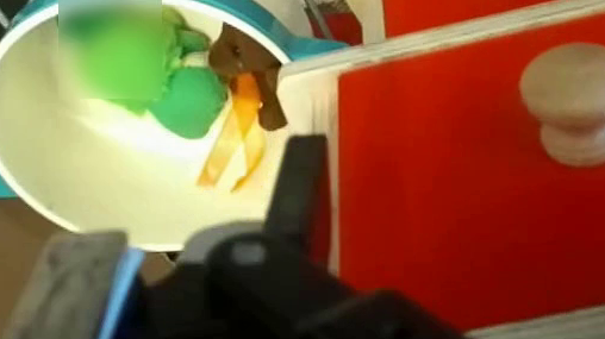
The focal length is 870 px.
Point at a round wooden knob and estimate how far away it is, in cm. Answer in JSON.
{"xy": [580, 75], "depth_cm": 19.3}
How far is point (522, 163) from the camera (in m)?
0.20
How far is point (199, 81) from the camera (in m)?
0.36
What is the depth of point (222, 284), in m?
0.11
